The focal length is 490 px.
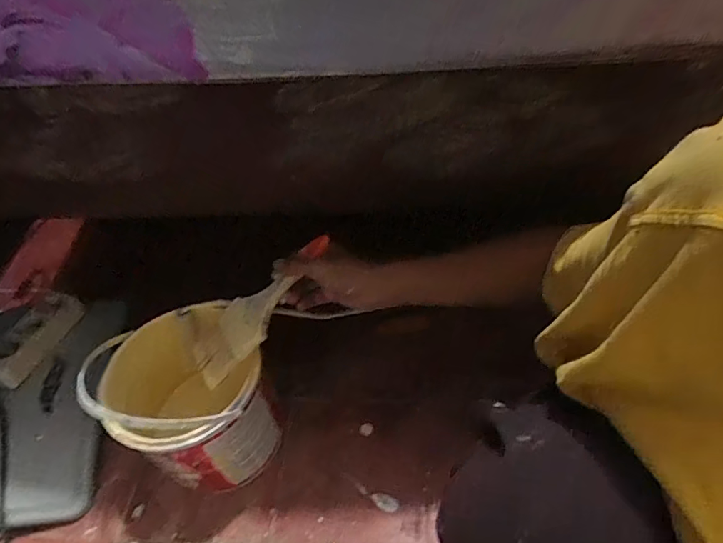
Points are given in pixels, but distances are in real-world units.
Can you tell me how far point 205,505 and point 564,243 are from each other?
1.791 feet

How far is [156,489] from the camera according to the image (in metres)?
0.652

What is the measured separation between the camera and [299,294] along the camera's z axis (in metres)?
0.558

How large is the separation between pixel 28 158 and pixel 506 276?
48.3 cm

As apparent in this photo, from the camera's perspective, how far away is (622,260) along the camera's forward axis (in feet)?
0.869

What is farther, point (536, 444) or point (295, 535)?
point (295, 535)

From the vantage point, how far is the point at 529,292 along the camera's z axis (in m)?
0.495

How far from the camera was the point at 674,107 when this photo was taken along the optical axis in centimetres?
43.3

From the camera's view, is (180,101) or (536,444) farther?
(180,101)

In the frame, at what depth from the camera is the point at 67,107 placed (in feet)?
1.495

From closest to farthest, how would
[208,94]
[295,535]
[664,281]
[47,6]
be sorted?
[664,281] < [47,6] < [208,94] < [295,535]

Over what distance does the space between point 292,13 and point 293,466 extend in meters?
0.562

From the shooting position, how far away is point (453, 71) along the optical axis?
390 millimetres

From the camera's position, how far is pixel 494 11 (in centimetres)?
33.4

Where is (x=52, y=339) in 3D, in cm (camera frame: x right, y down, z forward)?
(-45.4, 10.0, 71.7)

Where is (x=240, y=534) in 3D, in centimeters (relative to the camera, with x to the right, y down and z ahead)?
(-15.3, 33.1, 61.4)

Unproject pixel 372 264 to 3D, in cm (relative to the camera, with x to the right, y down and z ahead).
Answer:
(1.1, -0.7, 51.8)

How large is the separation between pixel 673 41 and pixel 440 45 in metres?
0.173

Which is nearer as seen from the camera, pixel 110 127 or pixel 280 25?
pixel 280 25

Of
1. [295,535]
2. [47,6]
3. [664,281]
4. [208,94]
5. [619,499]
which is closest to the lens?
[664,281]

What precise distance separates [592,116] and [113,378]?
1.942 ft

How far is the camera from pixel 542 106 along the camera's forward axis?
1.418 feet

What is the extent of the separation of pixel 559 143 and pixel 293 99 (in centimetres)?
25.4
